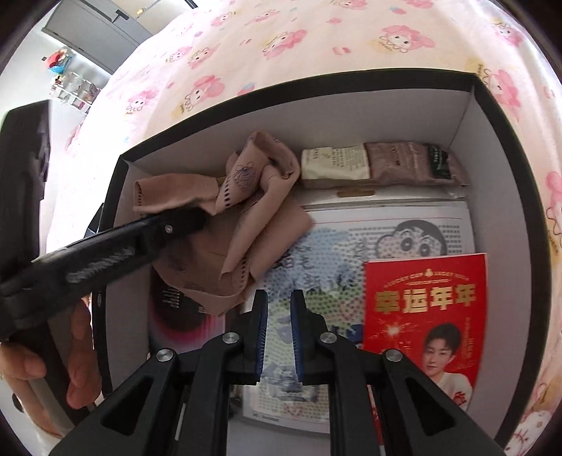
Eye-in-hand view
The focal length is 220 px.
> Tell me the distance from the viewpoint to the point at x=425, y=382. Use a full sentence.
In camera coordinates, the point at x=425, y=382 has a depth of 0.050 m.
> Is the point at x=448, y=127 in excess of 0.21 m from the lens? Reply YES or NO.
NO
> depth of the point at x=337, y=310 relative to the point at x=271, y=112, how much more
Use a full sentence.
Measured from the camera, the point at x=337, y=310 sits behind the point at x=271, y=112 by 0.022 m.
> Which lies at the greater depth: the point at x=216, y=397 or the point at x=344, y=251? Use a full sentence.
Checking the point at x=216, y=397 against the point at x=344, y=251, the farther from the camera turns out to be the point at x=344, y=251.
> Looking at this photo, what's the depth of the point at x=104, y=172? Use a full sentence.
The point at x=104, y=172 is at a depth of 0.358 m.
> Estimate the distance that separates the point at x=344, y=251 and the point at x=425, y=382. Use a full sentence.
Going straight from the point at x=344, y=251 to the point at x=425, y=382 covers 0.101 m.
